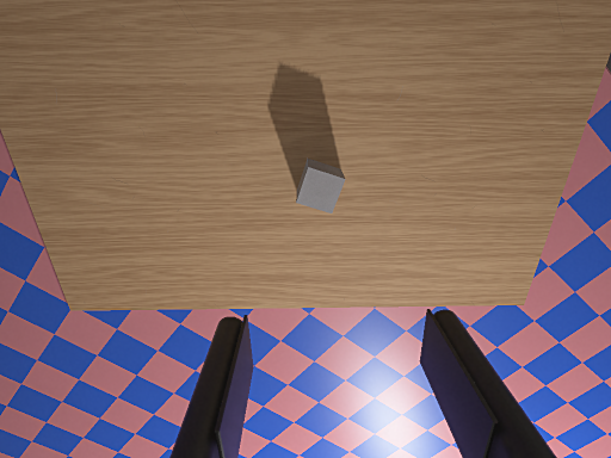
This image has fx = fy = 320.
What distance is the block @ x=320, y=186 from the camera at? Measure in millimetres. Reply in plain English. It's about 200 mm away.
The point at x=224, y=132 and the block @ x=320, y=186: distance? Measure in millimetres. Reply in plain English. About 71 mm, straight-line.
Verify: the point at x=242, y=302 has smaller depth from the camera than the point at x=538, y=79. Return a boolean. False
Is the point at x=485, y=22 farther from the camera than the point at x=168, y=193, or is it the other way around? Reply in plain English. Farther: the point at x=168, y=193
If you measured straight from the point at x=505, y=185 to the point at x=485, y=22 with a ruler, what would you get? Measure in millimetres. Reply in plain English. Straight line: 104 mm.
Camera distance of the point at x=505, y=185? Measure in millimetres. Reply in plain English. The depth is 226 mm.
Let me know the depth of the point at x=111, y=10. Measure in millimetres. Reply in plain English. Looks like 180 mm.
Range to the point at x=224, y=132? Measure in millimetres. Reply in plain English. I'd estimate 209 mm.
